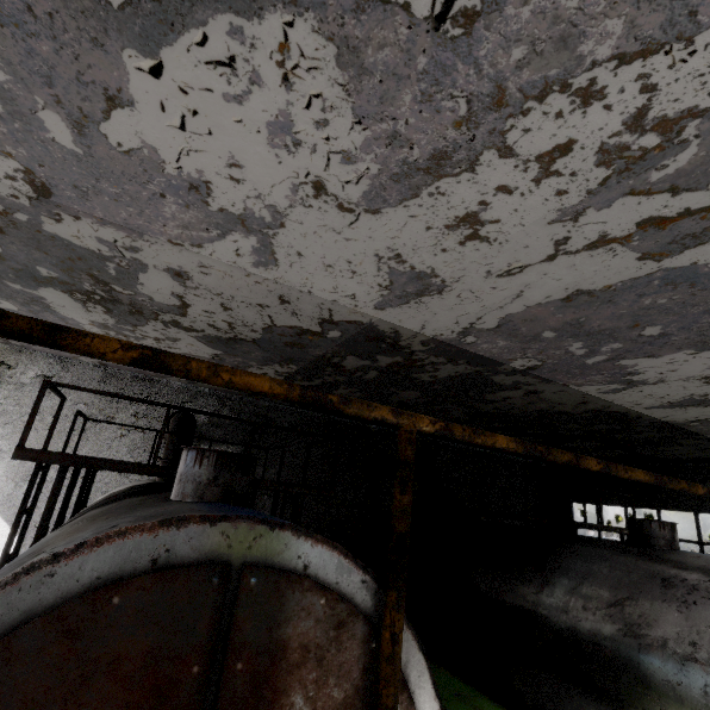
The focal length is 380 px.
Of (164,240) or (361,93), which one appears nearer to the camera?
(361,93)

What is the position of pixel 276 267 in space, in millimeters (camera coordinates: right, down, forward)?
(-1132, -1264, 5534)

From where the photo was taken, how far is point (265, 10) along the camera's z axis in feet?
8.48

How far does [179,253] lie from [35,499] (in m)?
4.18

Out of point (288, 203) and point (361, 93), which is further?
point (288, 203)

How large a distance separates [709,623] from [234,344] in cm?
916

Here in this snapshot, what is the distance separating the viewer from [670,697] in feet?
15.6

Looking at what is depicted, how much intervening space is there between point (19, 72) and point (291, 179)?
91.4 inches

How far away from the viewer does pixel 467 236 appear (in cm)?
444

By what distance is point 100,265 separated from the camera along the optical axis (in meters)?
6.08

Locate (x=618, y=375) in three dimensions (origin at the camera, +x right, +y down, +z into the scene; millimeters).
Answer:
(5412, 432, 7870)

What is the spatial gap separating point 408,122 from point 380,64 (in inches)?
19.6

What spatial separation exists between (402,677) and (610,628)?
4.92 metres

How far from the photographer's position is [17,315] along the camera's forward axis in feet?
5.84

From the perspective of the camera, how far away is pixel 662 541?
652cm

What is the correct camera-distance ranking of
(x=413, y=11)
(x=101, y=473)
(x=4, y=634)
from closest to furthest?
(x=4, y=634) < (x=413, y=11) < (x=101, y=473)

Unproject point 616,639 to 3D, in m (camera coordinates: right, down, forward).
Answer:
(3.78, 4.11, 5.46)

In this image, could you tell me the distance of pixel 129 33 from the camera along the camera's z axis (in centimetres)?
282

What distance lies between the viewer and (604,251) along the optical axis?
14.5ft

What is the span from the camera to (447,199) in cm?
395

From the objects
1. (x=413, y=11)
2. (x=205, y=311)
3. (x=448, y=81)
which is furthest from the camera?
(x=205, y=311)

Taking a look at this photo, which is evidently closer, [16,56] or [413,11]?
[413,11]

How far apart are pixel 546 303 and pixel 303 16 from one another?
4.59 meters
